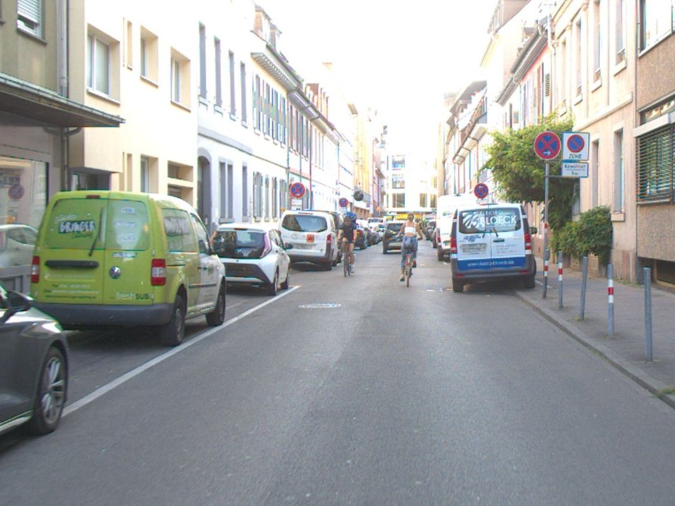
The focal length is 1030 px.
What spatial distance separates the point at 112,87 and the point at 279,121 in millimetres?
27709

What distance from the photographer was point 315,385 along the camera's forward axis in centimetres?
955

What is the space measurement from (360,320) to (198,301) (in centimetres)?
263

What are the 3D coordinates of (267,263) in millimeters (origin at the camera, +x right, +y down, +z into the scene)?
(-1472, 204, 22064)

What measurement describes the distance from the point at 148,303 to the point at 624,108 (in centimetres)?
1491

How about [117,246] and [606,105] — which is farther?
[606,105]

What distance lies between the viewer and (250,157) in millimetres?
41393

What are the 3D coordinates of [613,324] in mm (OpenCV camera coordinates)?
(3602, 900, 13139)

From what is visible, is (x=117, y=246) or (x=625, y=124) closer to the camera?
(x=117, y=246)

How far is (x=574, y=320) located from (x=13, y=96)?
8.57 meters

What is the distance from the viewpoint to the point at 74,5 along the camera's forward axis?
1984 cm

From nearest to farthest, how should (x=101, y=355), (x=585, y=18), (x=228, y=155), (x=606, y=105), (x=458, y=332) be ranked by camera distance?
(x=101, y=355) → (x=458, y=332) → (x=606, y=105) → (x=585, y=18) → (x=228, y=155)

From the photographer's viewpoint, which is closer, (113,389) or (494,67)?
(113,389)

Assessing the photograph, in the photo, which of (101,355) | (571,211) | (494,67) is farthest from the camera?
(494,67)

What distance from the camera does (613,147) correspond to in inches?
986

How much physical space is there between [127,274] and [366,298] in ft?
27.4

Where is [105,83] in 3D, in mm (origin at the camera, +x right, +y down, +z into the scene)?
(-4860, -3404, 22116)

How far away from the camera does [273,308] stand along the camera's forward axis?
18209 millimetres

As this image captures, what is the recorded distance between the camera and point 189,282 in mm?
13437

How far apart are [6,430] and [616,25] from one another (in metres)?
20.8

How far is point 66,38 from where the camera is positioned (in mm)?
19588

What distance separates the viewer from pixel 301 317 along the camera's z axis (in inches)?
638

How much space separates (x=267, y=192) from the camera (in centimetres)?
4588
